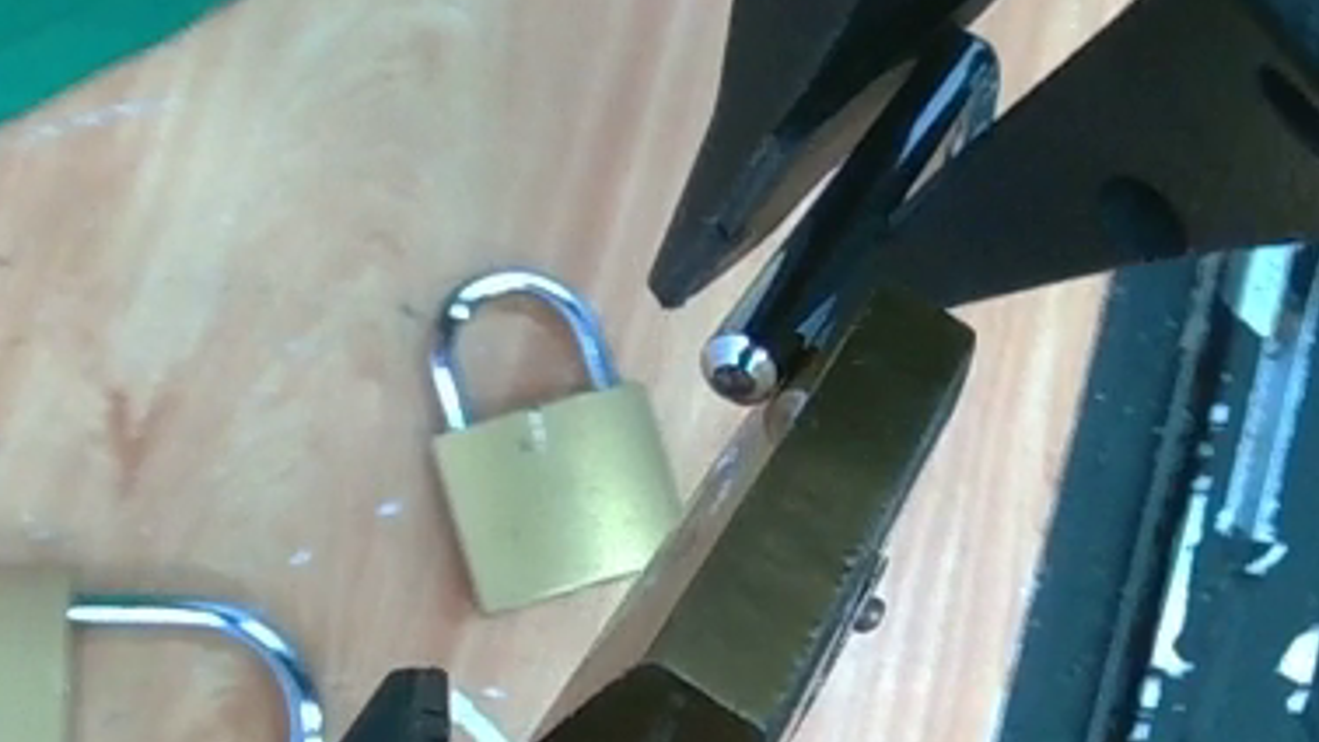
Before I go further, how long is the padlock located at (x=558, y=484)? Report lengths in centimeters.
Roughly 7.3 centimeters.
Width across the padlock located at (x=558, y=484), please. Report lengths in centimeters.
4.7 centimeters wide.
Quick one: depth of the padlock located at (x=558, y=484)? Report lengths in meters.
Depth: 0.319 meters.
